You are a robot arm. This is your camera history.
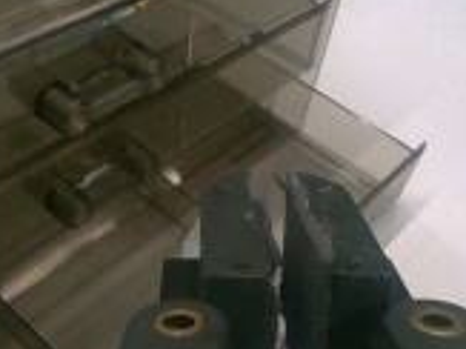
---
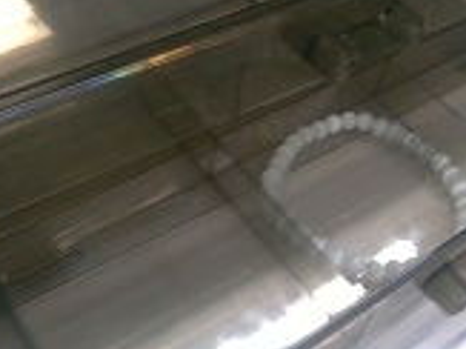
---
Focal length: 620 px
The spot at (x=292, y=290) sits 0.172 m from the camera.
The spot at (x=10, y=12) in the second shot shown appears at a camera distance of 0.102 m.
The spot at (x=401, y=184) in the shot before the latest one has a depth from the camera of 0.240 m.
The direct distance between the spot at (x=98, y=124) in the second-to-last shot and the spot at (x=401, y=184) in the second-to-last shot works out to 0.126 m.
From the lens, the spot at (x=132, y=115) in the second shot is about 0.137 m away.
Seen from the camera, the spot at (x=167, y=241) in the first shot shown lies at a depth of 0.226 m.
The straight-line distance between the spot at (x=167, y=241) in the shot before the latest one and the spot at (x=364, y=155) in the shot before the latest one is 0.088 m.
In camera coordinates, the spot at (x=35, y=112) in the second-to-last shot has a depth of 0.143 m.
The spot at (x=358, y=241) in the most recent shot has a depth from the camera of 0.186 m.
